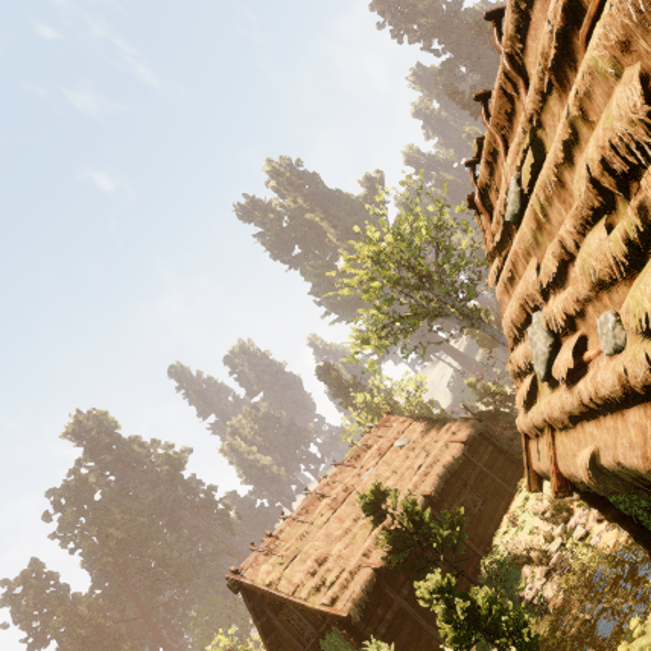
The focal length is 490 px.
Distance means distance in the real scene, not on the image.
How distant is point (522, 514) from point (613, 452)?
17853mm

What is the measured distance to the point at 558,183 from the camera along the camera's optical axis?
17.9ft

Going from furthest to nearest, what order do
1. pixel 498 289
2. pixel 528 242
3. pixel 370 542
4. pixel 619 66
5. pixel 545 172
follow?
pixel 370 542, pixel 498 289, pixel 528 242, pixel 545 172, pixel 619 66

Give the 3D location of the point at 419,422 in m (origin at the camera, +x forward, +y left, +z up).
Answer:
(27.91, -5.56, -5.41)

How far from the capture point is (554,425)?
720cm

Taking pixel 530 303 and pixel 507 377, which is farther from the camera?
pixel 507 377

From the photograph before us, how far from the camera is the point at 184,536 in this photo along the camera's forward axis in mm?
82812

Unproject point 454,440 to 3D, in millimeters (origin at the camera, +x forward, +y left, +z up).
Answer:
(24880, -6774, -5800)

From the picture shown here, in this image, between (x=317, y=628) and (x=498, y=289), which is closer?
(x=498, y=289)

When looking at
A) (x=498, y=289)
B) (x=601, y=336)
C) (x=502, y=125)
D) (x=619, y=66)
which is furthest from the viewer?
(x=498, y=289)

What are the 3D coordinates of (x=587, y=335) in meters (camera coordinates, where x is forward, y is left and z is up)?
(5.56, -3.20, -0.11)

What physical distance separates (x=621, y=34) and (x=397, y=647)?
19888mm

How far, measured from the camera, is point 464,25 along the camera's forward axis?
71.9 m

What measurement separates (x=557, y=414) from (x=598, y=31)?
4912 mm

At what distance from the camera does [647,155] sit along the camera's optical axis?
360 centimetres

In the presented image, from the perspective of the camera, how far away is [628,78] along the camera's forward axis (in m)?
3.45

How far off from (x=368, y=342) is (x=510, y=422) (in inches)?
372

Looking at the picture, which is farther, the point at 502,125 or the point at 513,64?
the point at 502,125

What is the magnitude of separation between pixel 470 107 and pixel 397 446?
52236 mm

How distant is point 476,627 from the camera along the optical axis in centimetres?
1054

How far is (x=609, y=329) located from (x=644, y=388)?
76cm

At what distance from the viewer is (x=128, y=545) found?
73630 mm

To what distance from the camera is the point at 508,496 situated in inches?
927
